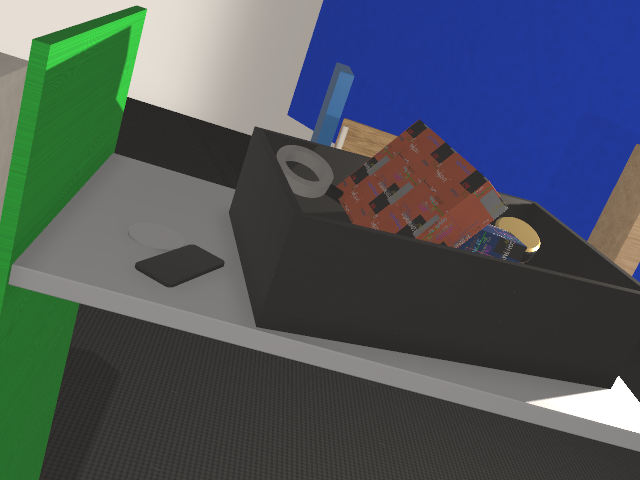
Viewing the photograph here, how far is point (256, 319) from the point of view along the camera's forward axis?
951 millimetres

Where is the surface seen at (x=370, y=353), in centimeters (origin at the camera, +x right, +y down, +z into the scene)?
(7.1, 15.9, 98.2)

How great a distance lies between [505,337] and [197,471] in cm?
127.6

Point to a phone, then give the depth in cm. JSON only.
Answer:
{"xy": [179, 265], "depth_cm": 101.9}

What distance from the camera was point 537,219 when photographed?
4.558ft

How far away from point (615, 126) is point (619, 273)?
3.772 m

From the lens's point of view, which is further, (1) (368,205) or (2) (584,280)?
(1) (368,205)

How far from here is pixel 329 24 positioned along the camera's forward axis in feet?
21.120

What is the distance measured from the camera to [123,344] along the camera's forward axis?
247.6 centimetres

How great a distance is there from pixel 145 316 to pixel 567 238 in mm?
785

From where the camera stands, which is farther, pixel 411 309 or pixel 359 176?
pixel 359 176

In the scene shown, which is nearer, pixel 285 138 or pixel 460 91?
pixel 285 138

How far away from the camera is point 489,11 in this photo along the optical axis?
17.119ft

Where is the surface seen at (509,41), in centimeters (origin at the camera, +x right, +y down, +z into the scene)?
(137.7, -144.2, 510.1)

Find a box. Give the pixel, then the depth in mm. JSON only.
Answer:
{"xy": [421, 191], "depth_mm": 1064}

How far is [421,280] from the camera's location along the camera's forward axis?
0.969 metres

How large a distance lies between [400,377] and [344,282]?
157mm

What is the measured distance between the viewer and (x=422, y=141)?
1.169 meters

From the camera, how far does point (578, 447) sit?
2.851 metres
